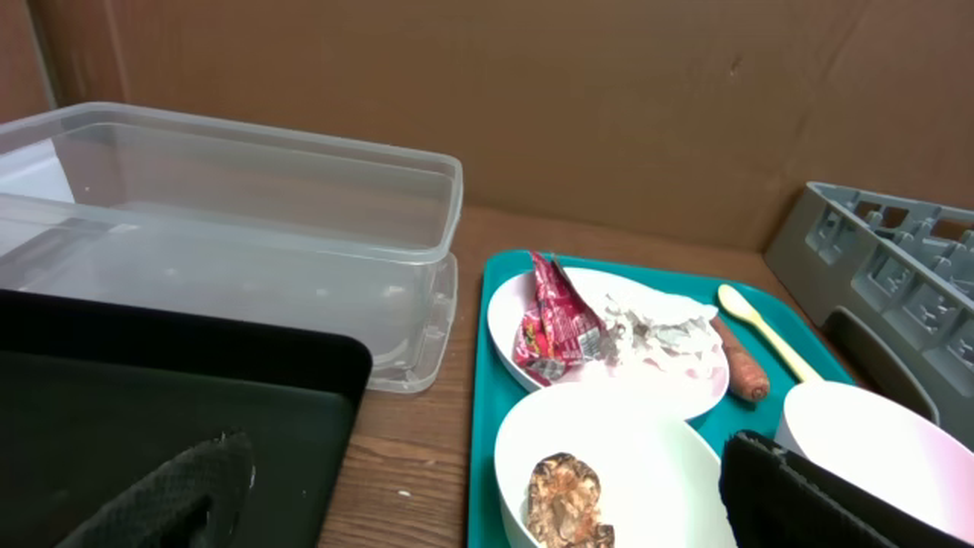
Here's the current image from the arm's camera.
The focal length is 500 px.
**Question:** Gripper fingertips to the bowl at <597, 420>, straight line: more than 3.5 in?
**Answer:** Yes

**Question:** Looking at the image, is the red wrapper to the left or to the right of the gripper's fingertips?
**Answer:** Right

